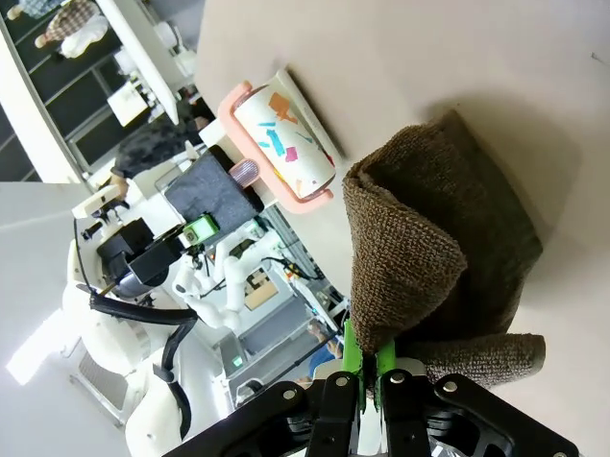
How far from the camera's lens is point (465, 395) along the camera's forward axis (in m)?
0.08

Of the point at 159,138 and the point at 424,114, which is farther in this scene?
the point at 159,138

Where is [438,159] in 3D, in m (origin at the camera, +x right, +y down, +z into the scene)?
(0.058, -0.030, 0.143)

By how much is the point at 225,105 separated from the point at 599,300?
31.1cm

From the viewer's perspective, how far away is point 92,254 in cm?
37.4

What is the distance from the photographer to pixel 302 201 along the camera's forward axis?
0.32m

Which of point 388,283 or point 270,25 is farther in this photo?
point 270,25

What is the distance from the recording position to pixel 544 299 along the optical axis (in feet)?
0.61

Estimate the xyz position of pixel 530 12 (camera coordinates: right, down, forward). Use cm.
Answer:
(8.5, -8.2, 9.3)

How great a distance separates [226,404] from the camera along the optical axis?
468.7 cm

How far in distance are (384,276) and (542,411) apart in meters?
0.31

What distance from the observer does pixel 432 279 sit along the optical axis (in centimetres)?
11.7

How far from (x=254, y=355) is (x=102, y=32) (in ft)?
18.51

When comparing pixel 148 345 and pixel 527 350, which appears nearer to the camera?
pixel 527 350

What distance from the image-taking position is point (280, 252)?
213.4cm

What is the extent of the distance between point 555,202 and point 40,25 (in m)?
6.76

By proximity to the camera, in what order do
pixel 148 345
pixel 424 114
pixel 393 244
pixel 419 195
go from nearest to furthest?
pixel 393 244 < pixel 419 195 < pixel 424 114 < pixel 148 345

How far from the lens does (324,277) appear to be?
2.22 meters

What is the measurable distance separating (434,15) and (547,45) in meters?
0.06

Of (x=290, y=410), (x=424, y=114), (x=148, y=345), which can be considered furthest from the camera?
(x=148, y=345)

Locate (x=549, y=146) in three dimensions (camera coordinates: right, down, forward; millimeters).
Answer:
(109, -37, 126)

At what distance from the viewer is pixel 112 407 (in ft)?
7.24

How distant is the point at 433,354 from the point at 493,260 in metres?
0.05
